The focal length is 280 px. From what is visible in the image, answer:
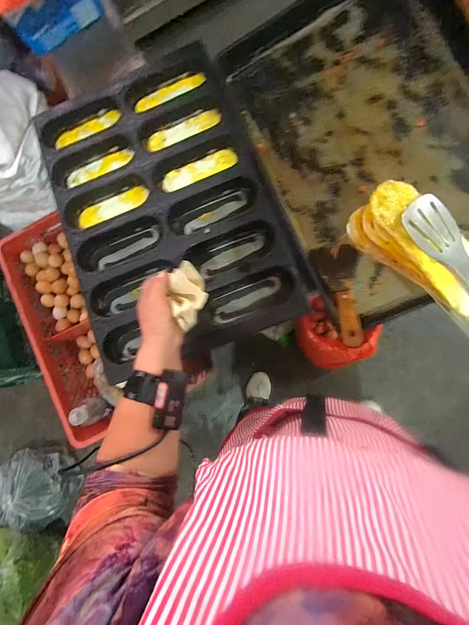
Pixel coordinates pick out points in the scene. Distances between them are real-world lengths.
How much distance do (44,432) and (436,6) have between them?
1883 mm

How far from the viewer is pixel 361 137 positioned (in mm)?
525

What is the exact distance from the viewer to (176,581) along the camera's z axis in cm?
16.0

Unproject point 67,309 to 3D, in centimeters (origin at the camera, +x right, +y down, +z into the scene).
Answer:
(-53.9, -1.1, 91.2)

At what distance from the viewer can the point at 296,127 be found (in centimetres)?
55.3

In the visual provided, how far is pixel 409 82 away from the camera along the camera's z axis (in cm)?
49.4

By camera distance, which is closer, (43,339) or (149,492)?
(149,492)

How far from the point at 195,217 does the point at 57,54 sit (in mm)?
594

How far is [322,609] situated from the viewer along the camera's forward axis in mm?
156

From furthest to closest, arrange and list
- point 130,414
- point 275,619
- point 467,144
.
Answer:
1. point 467,144
2. point 130,414
3. point 275,619

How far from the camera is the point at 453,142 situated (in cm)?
47.8

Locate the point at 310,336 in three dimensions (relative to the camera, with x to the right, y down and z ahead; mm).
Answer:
(274, 86, 1004)

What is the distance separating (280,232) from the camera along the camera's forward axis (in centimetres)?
53.2

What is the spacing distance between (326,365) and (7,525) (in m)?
1.40

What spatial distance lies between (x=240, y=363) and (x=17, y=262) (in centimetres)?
91.5

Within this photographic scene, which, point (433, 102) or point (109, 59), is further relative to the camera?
point (109, 59)

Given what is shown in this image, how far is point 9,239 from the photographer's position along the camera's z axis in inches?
33.59

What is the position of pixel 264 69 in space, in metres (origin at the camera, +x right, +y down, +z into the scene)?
(0.061, -0.494, 0.554)

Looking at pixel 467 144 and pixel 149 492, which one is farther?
pixel 467 144

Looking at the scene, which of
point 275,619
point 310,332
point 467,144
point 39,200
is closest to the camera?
point 275,619

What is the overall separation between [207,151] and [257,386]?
91.1cm

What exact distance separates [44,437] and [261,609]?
1.55 meters

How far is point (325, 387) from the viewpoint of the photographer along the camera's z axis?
1.27 metres
